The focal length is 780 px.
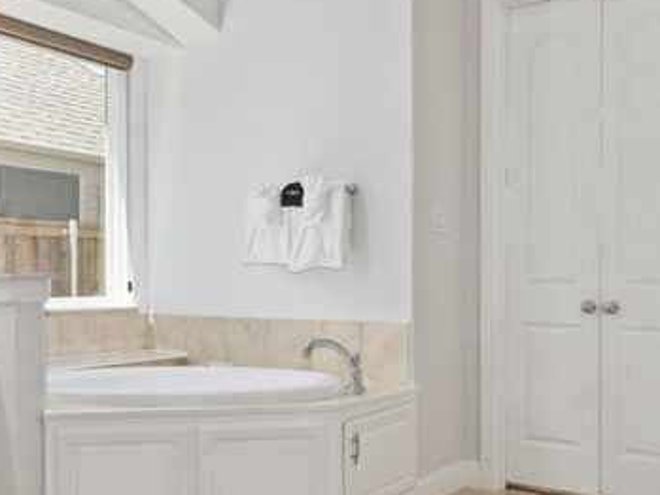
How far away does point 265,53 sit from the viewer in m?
3.96

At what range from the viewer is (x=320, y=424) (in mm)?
2864

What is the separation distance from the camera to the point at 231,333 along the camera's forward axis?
3970mm

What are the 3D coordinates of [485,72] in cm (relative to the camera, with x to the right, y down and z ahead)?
(74, -83, 382)

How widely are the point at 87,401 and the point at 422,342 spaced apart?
1465 mm

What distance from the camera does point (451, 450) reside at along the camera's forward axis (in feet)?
12.0

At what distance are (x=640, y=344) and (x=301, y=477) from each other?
5.34 feet

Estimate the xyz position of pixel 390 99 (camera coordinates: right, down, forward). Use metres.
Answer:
(0.26, -0.65, 3.52)

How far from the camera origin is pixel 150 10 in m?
4.03

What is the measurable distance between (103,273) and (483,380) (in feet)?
6.89

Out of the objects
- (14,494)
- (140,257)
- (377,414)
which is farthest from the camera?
(140,257)

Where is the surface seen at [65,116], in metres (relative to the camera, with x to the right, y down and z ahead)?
(-1.39, -0.68, 4.12)

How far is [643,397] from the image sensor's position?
3.42m

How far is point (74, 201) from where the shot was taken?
4141mm

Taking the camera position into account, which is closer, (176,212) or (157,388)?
(157,388)

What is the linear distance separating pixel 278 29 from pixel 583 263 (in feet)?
6.06

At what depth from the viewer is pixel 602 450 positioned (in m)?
3.51

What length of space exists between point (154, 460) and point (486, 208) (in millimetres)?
1980

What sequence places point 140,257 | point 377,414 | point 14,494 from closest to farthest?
point 14,494, point 377,414, point 140,257

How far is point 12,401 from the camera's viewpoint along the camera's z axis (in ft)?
8.76

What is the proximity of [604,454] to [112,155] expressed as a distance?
2.95 meters

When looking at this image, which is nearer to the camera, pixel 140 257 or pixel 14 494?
pixel 14 494

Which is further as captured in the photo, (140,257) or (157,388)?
(140,257)
